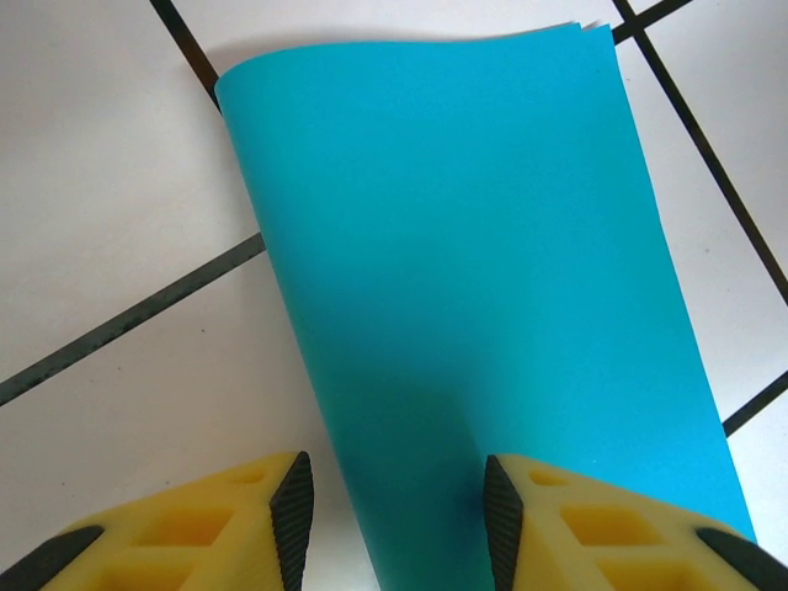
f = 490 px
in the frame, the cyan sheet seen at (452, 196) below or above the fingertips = above
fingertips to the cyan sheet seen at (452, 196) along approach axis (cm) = 4
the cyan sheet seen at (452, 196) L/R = right
